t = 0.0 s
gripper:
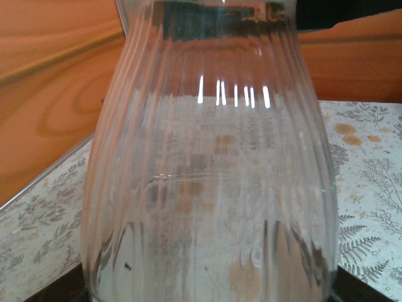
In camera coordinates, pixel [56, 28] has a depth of 533 millimeters.
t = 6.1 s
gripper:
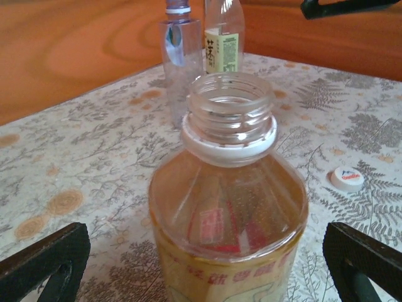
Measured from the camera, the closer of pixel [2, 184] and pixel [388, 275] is pixel [388, 275].
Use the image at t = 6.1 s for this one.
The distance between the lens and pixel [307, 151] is 337 millimeters.
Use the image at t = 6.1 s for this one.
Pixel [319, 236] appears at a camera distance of 234 millimeters.
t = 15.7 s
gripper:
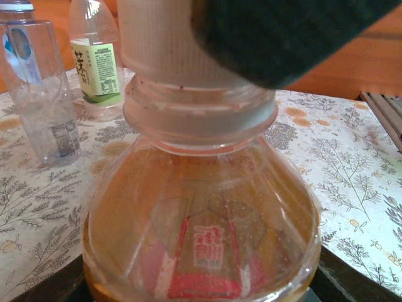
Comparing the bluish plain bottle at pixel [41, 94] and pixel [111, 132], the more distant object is pixel [111, 132].
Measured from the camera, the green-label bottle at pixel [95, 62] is 345 millimeters away.
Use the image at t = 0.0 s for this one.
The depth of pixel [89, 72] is 635 millimeters.
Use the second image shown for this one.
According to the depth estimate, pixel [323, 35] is 595 millimeters from the camera.
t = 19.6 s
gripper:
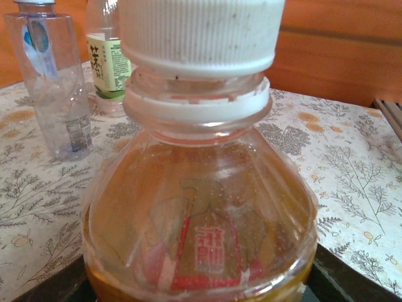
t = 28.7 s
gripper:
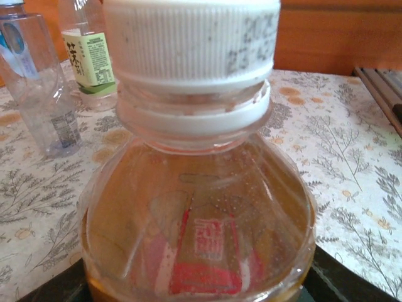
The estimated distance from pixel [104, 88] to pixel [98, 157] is 134 millimeters.
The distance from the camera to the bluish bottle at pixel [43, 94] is 258 millimeters.
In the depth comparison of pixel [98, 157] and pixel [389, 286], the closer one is pixel [389, 286].
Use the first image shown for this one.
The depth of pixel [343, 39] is 540 millimeters.
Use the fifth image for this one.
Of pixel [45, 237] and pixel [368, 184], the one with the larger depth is pixel [368, 184].
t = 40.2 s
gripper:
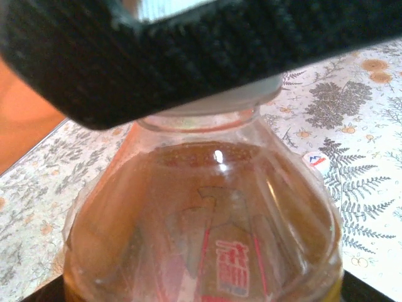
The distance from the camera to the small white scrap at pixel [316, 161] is 299 millimeters.
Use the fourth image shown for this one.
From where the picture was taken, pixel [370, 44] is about 510 millimeters away.
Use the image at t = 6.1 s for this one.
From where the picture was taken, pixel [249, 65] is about 624 millimeters away.
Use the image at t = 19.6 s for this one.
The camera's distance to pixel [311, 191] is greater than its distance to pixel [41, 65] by 52 millimeters.
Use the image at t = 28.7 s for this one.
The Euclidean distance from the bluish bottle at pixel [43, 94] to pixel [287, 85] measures 421 millimeters.
